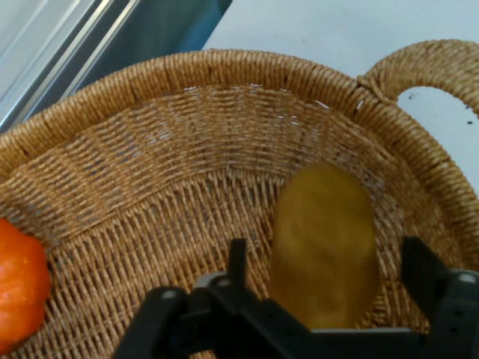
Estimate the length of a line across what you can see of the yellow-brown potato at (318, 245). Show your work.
True span: about 5.8 cm
Edge pixels: (272, 245), (376, 245)
Apparent span = 376 - 272 = 104 px
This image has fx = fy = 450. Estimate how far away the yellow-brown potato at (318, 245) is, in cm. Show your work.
Distance from the camera = focal length * true span / apparent span = 450 * 5.8 / 104 = 25.1 cm
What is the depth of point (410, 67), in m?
0.201
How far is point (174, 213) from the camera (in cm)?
29.3
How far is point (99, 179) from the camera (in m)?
0.291
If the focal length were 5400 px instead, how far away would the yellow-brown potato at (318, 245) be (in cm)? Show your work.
Distance from the camera = focal length * true span / apparent span = 5400 * 5.8 / 104 = 301.2 cm
